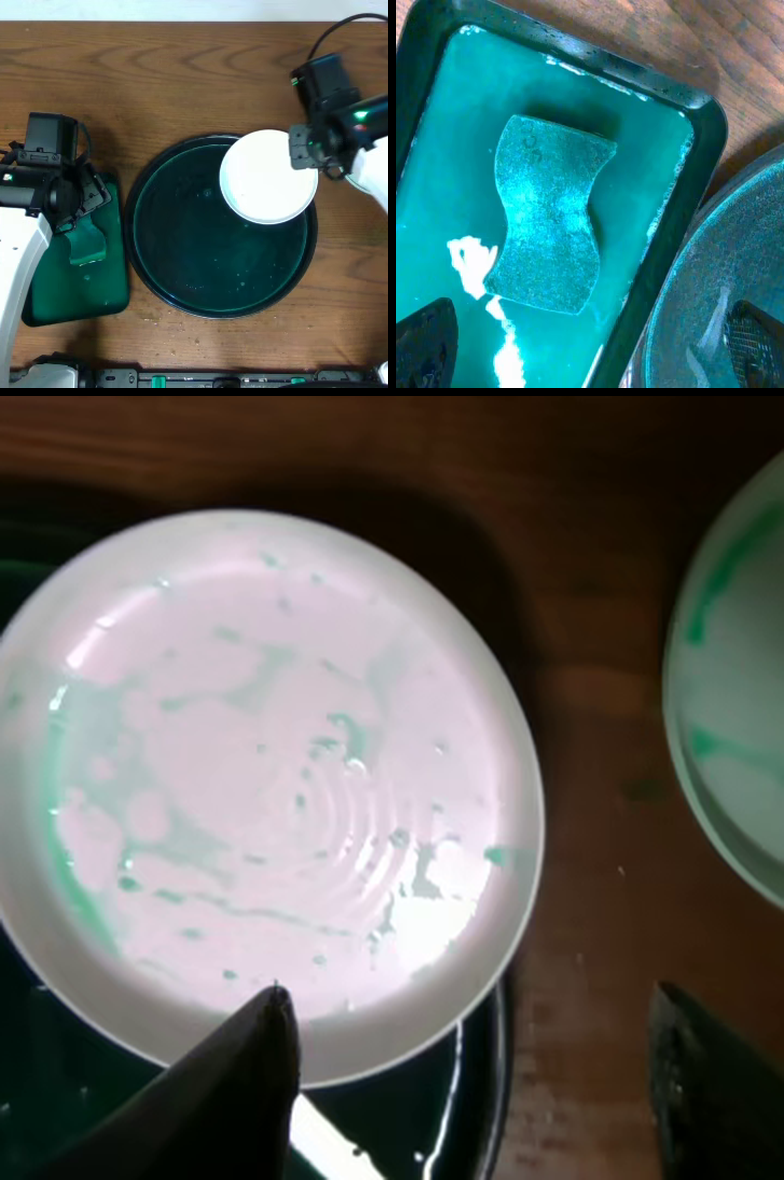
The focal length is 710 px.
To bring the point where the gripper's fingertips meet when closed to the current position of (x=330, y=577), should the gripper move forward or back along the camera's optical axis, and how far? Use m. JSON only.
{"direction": "forward", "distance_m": 0.124}

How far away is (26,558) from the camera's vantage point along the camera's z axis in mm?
248

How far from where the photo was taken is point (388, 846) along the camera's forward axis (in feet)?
0.78

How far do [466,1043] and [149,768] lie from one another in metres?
0.15

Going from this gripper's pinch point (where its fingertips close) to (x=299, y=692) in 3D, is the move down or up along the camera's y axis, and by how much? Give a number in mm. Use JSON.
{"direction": "up", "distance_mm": 65}

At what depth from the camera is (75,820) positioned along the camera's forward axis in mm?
243

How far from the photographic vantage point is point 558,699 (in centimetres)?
25.5

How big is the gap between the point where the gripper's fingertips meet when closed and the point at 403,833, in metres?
0.14

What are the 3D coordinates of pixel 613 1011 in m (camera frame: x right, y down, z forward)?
(0.085, 0.085, 0.263)

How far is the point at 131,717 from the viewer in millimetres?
238

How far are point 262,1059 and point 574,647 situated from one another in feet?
0.68

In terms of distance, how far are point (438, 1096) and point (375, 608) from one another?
0.580ft

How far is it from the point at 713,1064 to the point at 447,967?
16.7 cm

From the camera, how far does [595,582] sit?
0.823 feet

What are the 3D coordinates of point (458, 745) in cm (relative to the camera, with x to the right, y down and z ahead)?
(2.2, -1.4, 22.6)

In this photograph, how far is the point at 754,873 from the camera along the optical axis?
0.24 m

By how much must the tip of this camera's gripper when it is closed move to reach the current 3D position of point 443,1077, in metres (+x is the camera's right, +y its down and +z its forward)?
(0.010, 0.073, 0.167)

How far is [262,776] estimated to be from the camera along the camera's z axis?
24.0 cm

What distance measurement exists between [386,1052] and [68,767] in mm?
139

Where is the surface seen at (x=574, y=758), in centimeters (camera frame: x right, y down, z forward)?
(6.7, -1.1, 25.6)

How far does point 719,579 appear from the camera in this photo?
0.24 metres

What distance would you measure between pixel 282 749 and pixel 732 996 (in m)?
0.19
